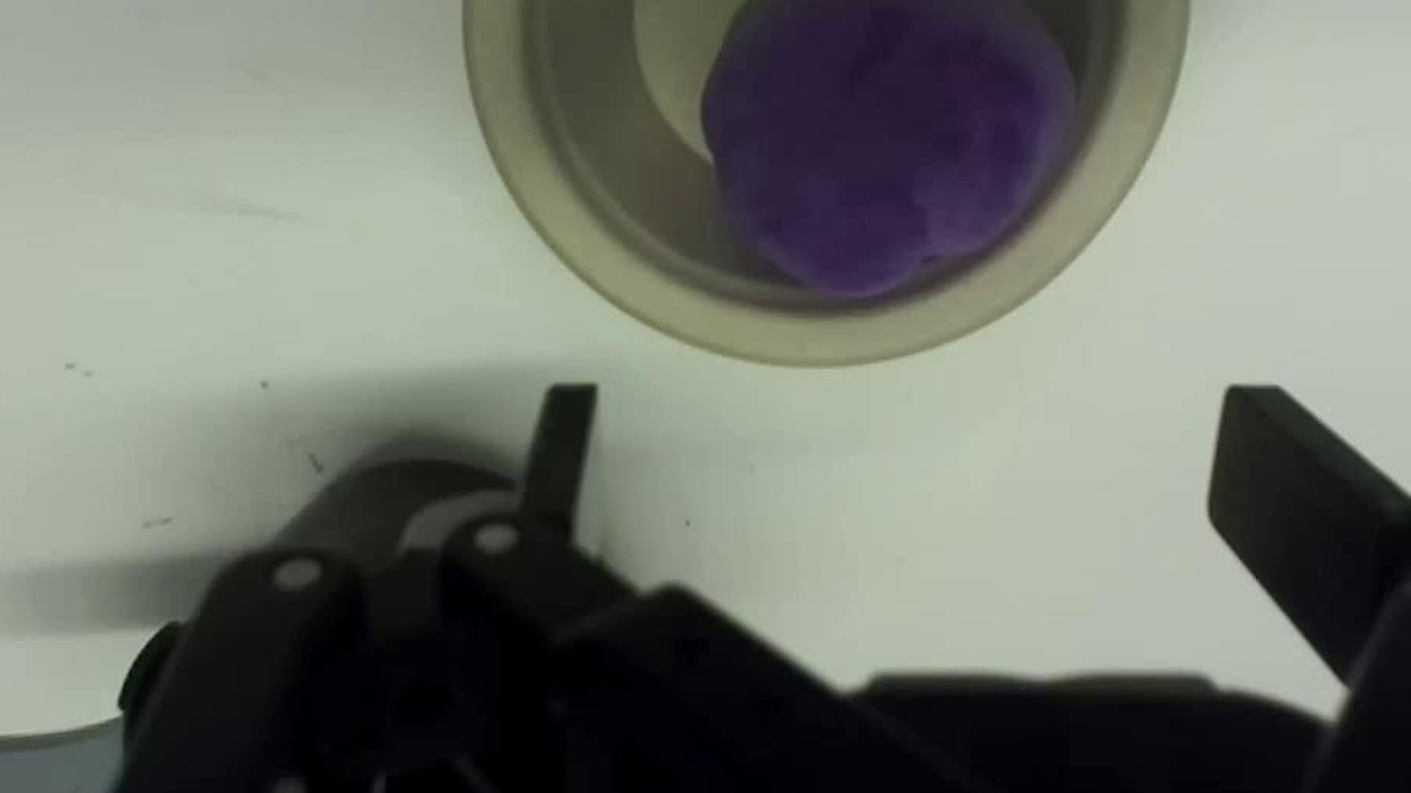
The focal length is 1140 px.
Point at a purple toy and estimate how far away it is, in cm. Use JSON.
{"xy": [890, 84], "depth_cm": 20.4}
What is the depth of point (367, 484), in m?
0.315
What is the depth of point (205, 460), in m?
0.342
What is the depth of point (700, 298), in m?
0.274
